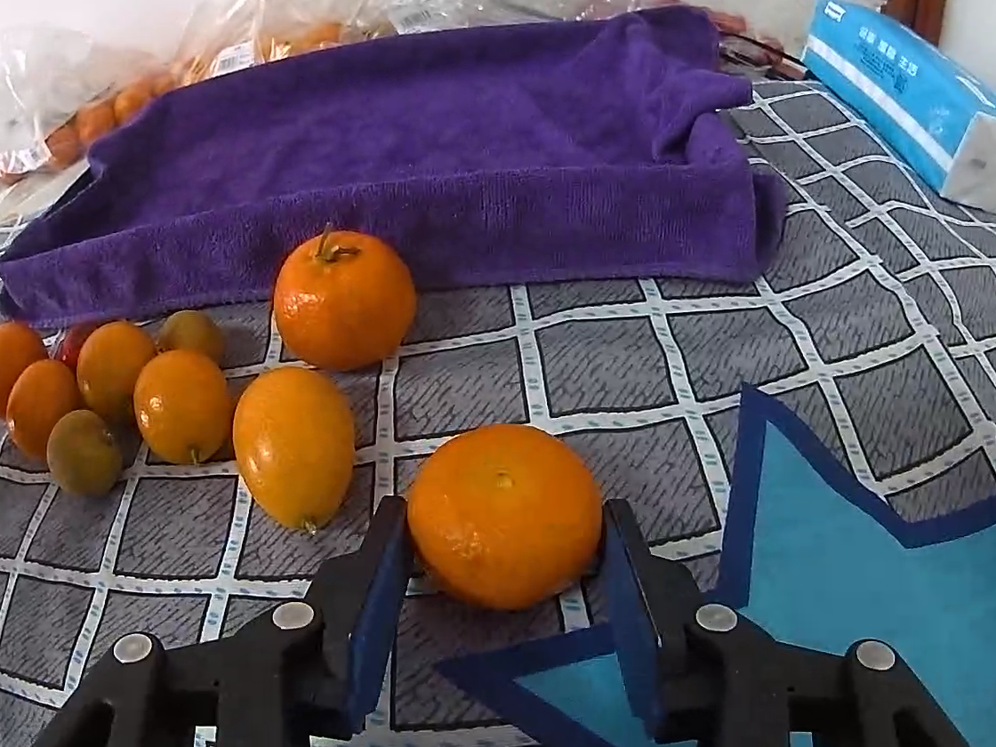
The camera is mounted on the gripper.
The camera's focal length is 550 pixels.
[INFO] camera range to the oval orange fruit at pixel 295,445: 11.9 cm
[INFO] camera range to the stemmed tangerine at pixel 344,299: 14.2 cm
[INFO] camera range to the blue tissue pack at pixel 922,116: 19.3 cm
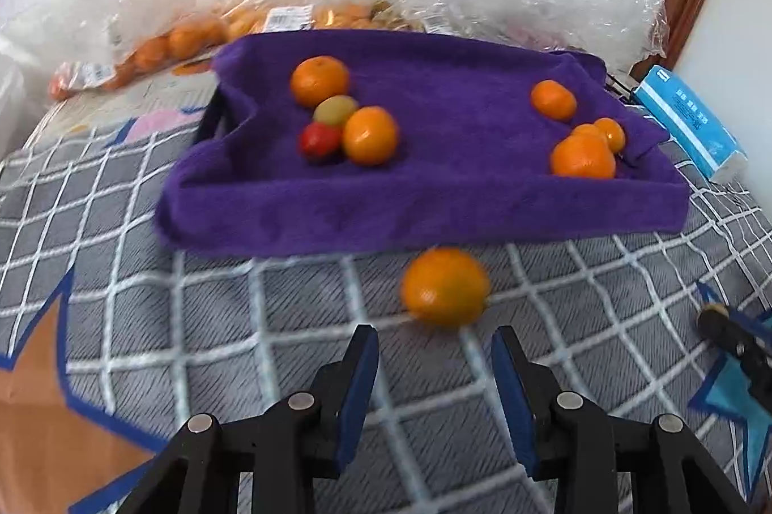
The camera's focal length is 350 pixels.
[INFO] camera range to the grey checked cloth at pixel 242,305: 12.8 cm
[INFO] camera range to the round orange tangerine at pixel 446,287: 12.8 cm
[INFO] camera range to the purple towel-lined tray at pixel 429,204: 15.0 cm
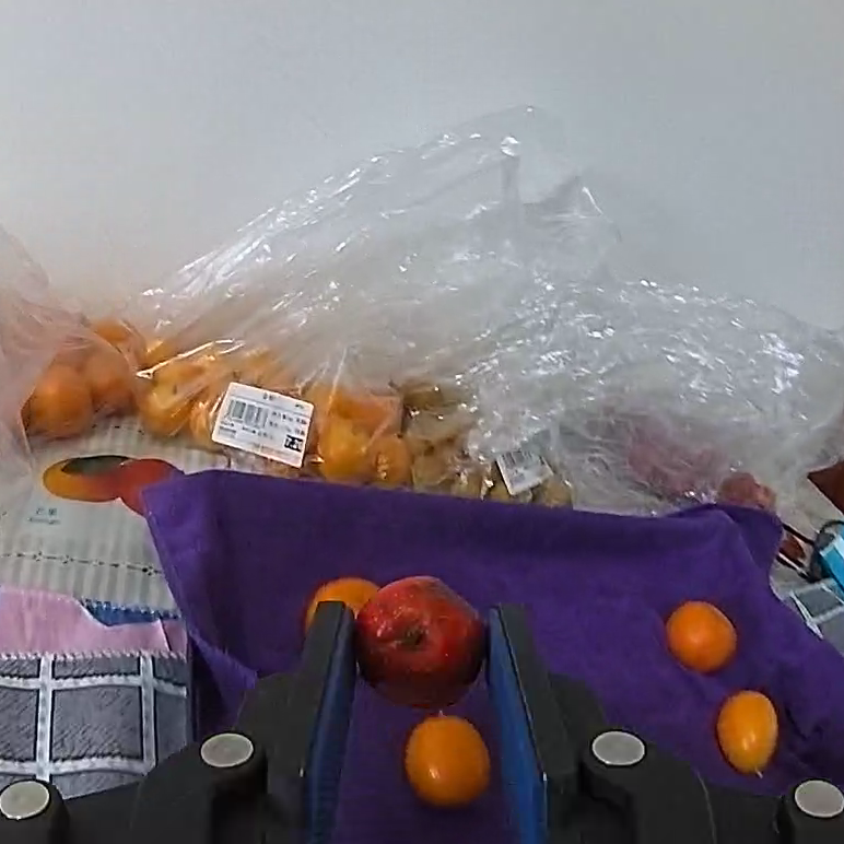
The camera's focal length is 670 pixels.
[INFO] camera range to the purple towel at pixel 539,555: 37.0 cm
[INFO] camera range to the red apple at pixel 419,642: 10.9 cm
